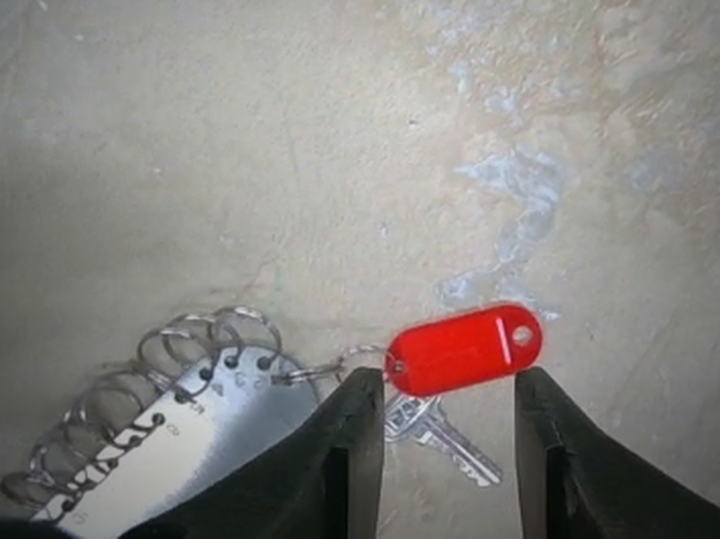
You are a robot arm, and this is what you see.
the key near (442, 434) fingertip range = 4.2 inches.
